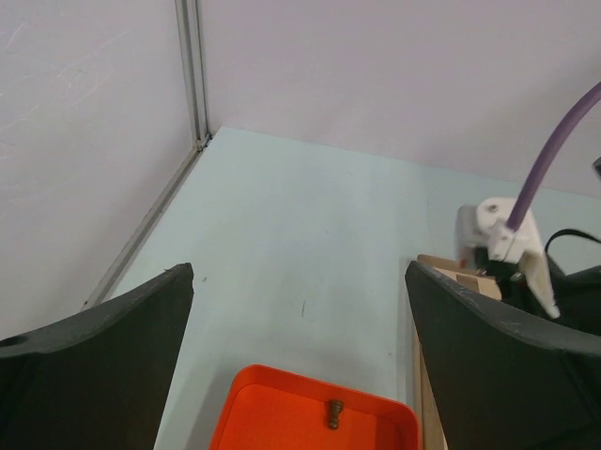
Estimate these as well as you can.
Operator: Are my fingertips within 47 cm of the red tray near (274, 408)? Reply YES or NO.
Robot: YES
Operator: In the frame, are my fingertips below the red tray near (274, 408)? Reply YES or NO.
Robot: NO
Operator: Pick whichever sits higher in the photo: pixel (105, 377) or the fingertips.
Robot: the fingertips
